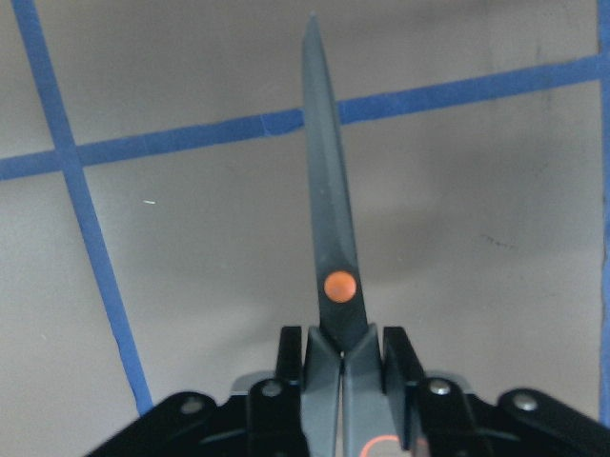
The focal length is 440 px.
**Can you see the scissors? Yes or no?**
yes

